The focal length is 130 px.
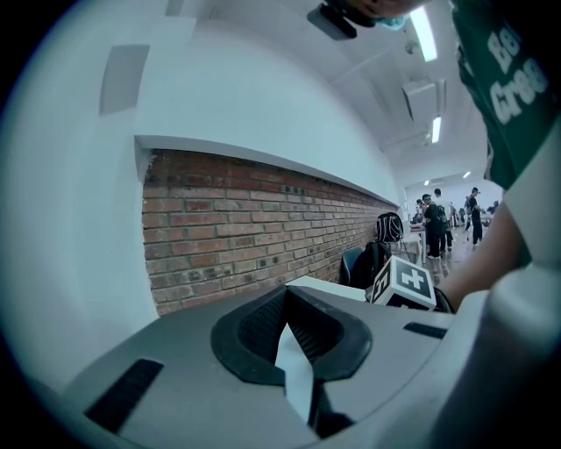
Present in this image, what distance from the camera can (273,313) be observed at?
3.35 inches

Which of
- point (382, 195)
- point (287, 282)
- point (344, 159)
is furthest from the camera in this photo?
point (382, 195)

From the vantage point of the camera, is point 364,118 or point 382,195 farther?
point 364,118

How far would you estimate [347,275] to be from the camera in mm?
1026

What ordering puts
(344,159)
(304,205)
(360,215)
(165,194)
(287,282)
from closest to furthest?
(165,194)
(287,282)
(304,205)
(344,159)
(360,215)

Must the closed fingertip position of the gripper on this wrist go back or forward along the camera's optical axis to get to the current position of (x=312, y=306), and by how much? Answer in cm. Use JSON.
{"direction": "back", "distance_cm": 3.5}

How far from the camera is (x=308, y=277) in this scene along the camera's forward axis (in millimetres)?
802

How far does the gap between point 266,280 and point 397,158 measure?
5017mm

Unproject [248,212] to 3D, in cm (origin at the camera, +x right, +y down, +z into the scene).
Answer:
(-17.9, -5.2, 65.7)

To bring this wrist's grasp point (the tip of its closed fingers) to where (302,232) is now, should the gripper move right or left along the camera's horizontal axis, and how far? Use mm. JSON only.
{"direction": "right", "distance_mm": 118}

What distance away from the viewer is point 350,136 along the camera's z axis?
1324mm

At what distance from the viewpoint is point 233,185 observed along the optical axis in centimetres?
62.1

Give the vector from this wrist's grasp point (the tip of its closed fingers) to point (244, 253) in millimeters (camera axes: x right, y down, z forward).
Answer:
(-196, 93, 510)

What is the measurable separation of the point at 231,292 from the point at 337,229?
0.974m

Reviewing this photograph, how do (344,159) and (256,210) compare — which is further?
(344,159)

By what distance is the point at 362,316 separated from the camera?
0.058 metres

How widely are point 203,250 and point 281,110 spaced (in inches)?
35.03

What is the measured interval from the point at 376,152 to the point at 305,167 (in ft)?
8.173

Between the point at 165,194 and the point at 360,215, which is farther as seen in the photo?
the point at 360,215

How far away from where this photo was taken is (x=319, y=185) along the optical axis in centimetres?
104.1

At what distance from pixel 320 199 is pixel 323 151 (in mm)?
370

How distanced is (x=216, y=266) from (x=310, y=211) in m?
0.696

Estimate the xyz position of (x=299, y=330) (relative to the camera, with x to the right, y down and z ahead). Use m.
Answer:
(0.012, 0.083, 0.085)

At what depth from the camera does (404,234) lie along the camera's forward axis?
1.694 meters

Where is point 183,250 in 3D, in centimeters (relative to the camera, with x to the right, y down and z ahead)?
(-40.8, 11.2, 46.0)

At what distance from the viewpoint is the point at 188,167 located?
497mm

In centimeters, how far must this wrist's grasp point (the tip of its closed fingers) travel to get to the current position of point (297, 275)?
75.4
